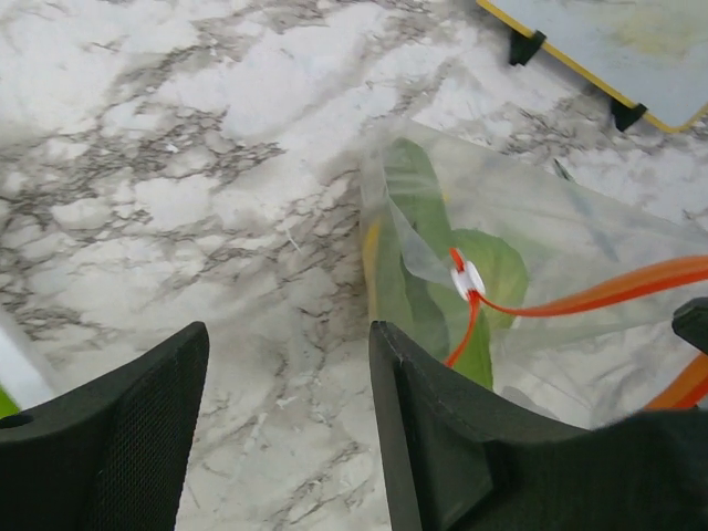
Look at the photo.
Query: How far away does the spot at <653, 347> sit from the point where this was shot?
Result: 0.575 metres.
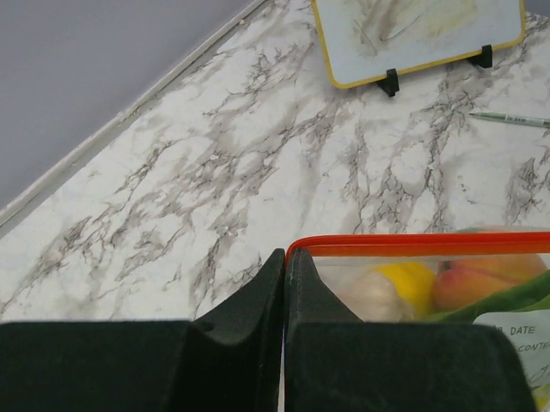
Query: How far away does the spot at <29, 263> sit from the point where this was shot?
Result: 0.459 metres.
